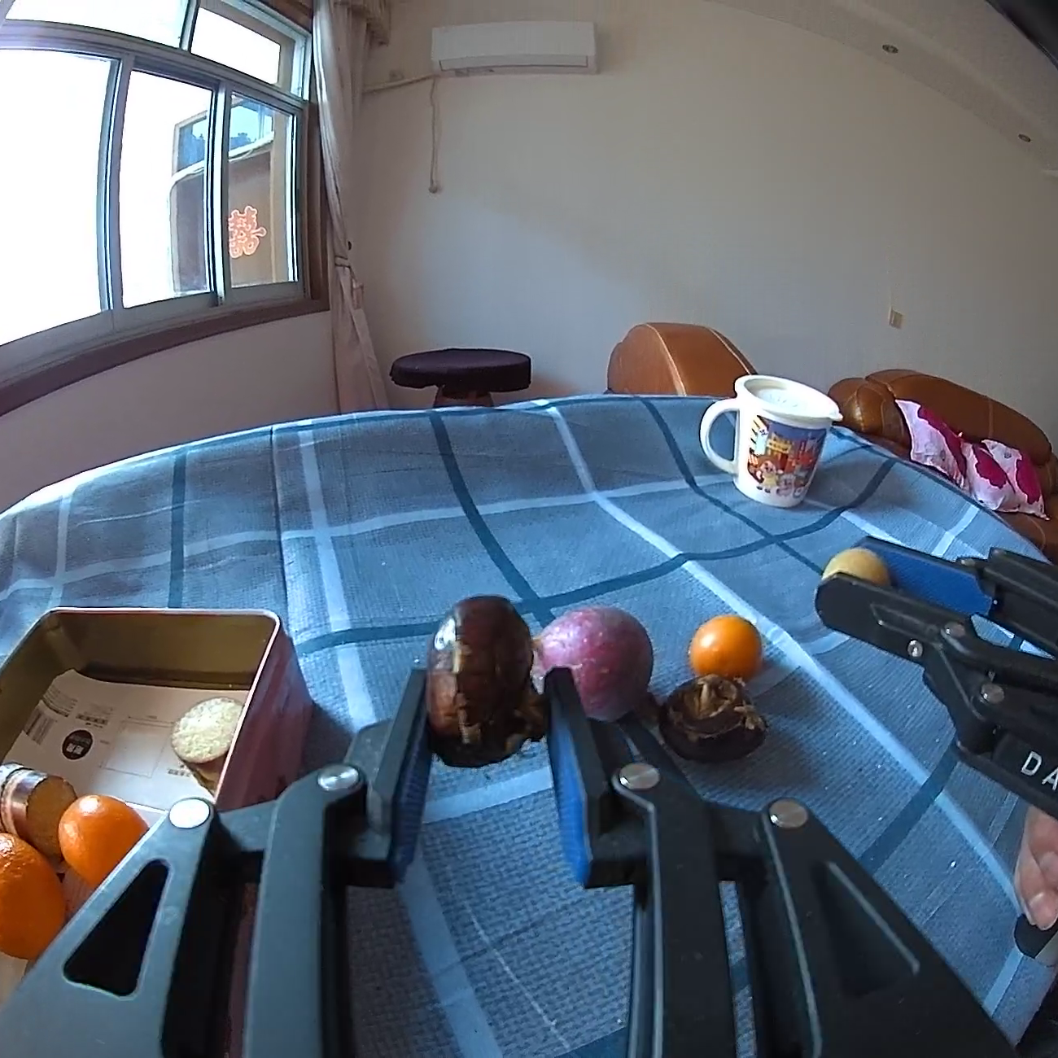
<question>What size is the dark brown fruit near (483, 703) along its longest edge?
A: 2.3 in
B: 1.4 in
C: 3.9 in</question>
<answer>B</answer>
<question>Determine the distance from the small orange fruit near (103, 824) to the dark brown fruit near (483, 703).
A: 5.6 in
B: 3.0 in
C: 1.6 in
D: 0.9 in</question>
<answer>A</answer>
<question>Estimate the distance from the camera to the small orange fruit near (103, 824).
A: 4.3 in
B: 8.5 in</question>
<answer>A</answer>
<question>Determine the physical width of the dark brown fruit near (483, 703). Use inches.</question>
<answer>0.9 in</answer>
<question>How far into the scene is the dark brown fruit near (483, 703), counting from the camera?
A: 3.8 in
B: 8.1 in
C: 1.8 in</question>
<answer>A</answer>
